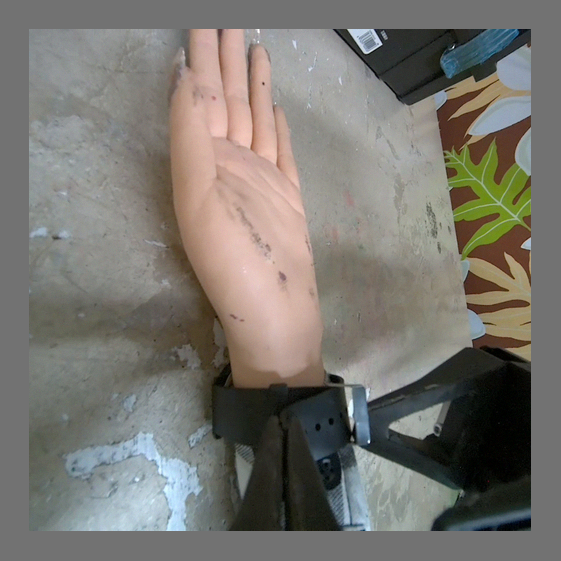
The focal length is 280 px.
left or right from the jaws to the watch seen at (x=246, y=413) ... left
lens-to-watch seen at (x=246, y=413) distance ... 115 mm
